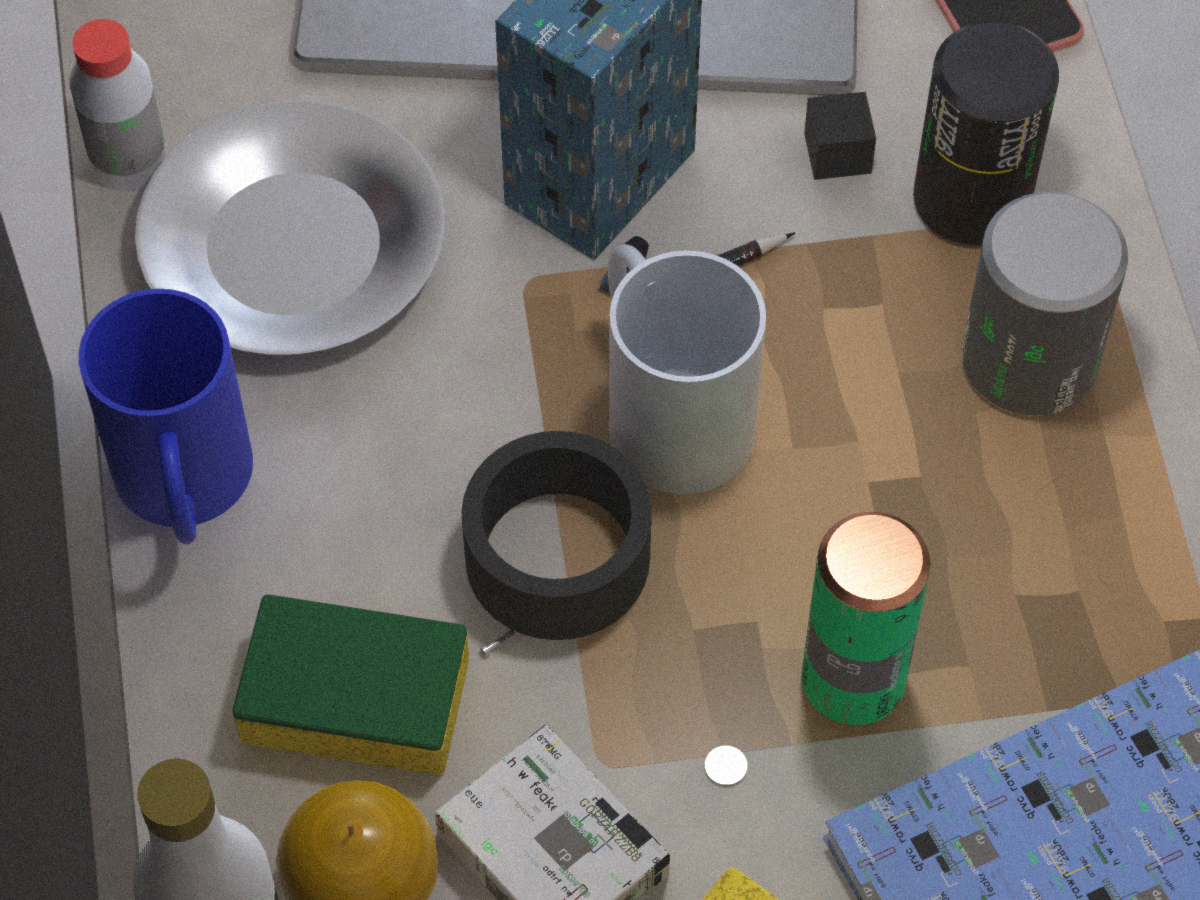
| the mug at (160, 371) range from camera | 5 ft. |
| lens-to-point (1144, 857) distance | 5 ft. |
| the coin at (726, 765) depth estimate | 5 ft. |
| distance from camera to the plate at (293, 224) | 5 ft. |
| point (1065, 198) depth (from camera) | 5 ft. |
